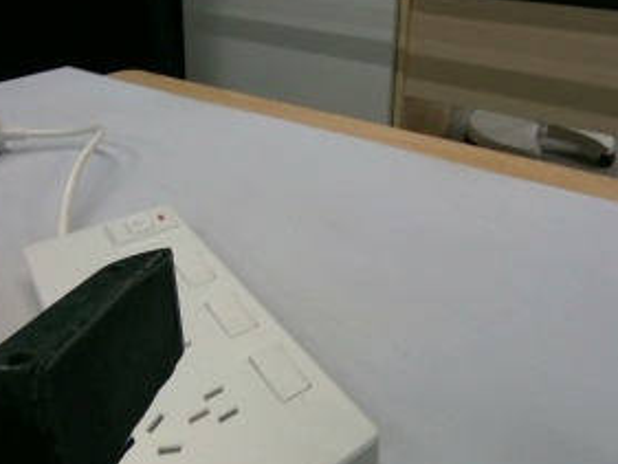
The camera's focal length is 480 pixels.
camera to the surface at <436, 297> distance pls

~27.3 cm

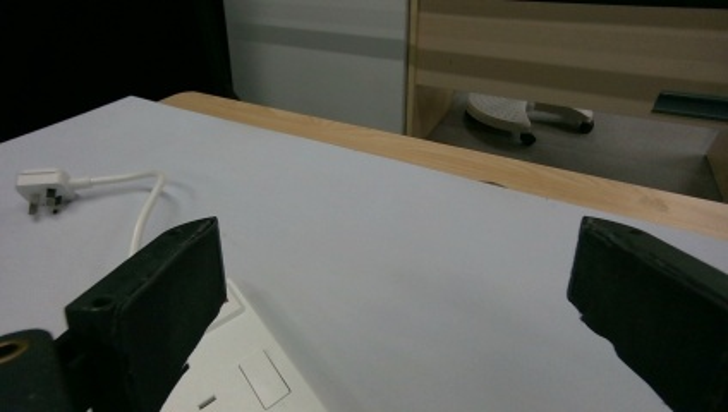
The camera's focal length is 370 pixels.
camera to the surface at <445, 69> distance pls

~133.5 cm

